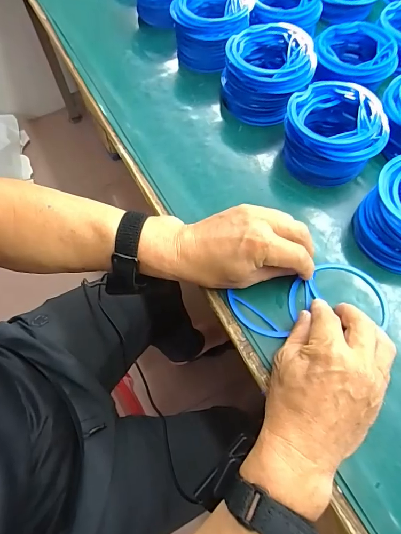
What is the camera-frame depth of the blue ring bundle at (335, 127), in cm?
39.7
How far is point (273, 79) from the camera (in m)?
0.41
